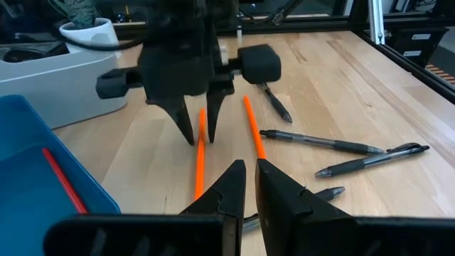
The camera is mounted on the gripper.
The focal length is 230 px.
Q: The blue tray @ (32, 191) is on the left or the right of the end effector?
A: left
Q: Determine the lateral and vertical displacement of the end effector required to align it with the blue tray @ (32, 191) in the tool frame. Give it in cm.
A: left by 21.5; down by 8.5
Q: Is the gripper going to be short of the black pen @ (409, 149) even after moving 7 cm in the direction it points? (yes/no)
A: Yes.
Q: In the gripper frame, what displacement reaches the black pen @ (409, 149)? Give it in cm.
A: right by 19.0; down by 5.2; forward by 13.6
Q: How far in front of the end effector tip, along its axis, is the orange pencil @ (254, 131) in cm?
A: 17.8
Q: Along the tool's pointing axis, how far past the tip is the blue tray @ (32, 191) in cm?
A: 10.3
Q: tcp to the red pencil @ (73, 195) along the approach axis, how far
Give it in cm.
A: 8.9
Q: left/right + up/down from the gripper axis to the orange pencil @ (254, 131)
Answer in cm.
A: right by 2.1; down by 4.5
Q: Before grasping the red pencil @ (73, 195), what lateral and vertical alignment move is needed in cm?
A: left by 16.2; down by 8.0
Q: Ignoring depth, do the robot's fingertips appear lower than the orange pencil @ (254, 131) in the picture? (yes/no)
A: Yes.
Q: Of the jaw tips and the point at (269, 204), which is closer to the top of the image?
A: The jaw tips.
